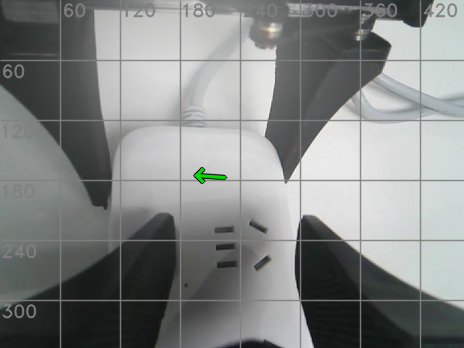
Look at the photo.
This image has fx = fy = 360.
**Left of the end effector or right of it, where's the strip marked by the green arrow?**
left

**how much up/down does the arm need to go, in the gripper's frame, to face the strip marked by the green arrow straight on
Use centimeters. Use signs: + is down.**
-1.9

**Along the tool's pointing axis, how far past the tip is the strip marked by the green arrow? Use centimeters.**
2.9

